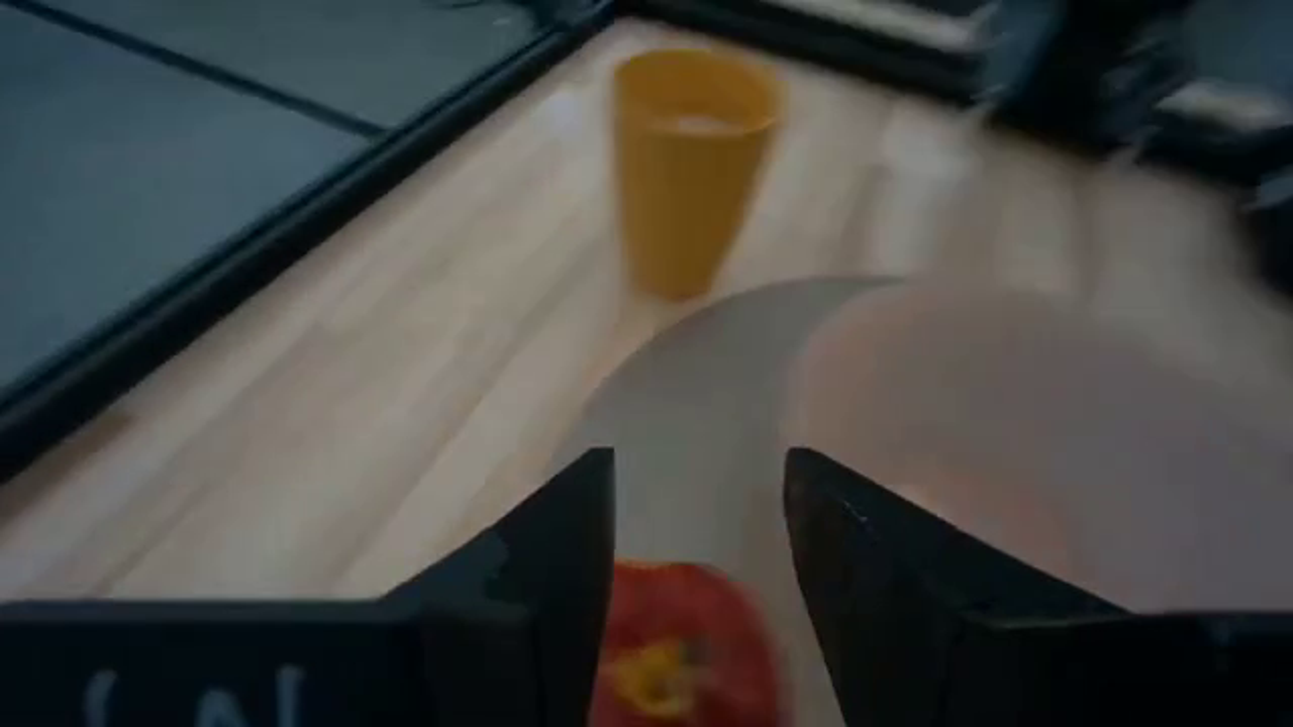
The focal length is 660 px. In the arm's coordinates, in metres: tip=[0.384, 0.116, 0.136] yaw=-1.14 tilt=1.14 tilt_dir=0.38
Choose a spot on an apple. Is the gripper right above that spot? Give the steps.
Apple: at (665, 643)
Where the gripper would land: (672, 627)
Offset right in the image ≈ -0.002 m
Offset up in the image ≈ -0.004 m
Image right, in the arm's axes = (cos(yaw), sin(yaw)) = (cos(-1.14), sin(-1.14)) = (0.418, -0.909)
Image up, in the arm's axes = (-sin(yaw), cos(yaw)) = (0.909, 0.418)
Move = offset right · image right + offset up · image up = -0.002 · (0.418, -0.909) + (-0.004) · (0.909, 0.418) = (-0.004, 0.000) m
Goal = tip + move = (0.384, 0.116) + (-0.004, 0.000) = (0.380, 0.116) m
Length of the move = √((-0.004)² + 0.000²) = 0.004 m
Lined up (within 0.02 m)? 0.004 < 0.02, so yes
